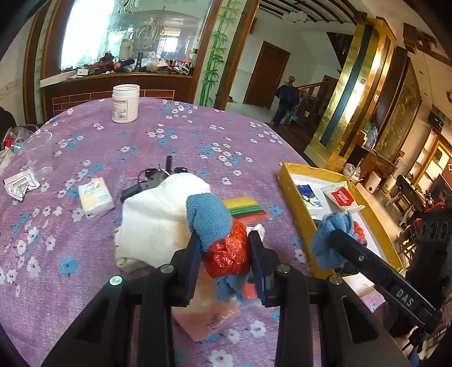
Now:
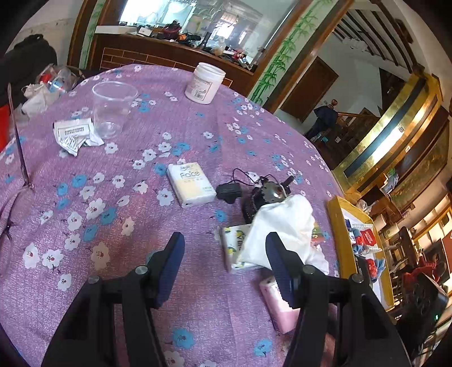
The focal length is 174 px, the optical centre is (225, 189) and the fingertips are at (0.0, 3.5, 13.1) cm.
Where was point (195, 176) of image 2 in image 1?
[95, 189]
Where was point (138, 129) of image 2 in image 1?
[65, 165]
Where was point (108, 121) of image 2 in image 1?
[43, 167]
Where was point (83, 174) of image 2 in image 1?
[27, 212]
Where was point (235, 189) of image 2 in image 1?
[134, 190]
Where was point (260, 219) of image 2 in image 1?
[129, 210]
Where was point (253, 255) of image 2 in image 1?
[131, 250]
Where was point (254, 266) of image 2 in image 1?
[137, 261]
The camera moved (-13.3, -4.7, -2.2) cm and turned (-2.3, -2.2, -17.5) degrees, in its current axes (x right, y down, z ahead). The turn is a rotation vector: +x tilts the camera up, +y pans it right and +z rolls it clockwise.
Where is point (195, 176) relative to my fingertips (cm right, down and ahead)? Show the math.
In image 1: (95, 189)
Lens distortion: too large to triangulate
Depth ≈ 23.4 cm
Right of the camera = (x - centre x) * depth / focal length = (195 - 225) * 23.4 / 174 = -4.0 cm
Down from the camera = (y - centre y) * depth / focal length = (176 - 189) * 23.4 / 174 = -1.7 cm
From the fingertips = (right, down, depth) - fingertips = (-4.0, -1.7, 23.4) - (0.0, 3.5, 13.1) = (-4.0, -5.2, 10.3) cm
Would closing now pinch that exact spot? no
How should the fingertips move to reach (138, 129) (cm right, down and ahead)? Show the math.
In image 1: (65, 165)
Lens distortion: too large to triangulate
Depth ≈ 27.0 cm
Right of the camera ≈ -15.7 cm
Down from the camera ≈ -10.8 cm
From the fingertips = (right, down, depth) - fingertips = (-15.7, -10.8, 27.0) - (0.0, 3.5, 13.1) = (-15.7, -14.3, 13.9) cm
Would closing now pinch that exact spot? no
